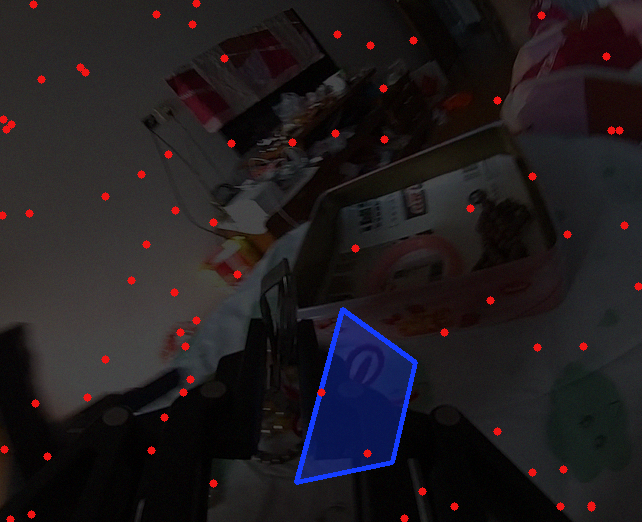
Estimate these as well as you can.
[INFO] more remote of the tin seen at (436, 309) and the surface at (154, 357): the surface at (154, 357)
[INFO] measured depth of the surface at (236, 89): 1.3 m
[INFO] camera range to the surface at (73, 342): 1.1 m
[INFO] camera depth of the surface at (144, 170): 1.3 m
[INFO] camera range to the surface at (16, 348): 0.1 m
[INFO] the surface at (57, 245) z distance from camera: 1.1 m
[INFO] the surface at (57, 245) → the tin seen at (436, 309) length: 1.5 m
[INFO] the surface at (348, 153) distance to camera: 1.4 m
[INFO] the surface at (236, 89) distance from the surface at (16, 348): 1.5 m
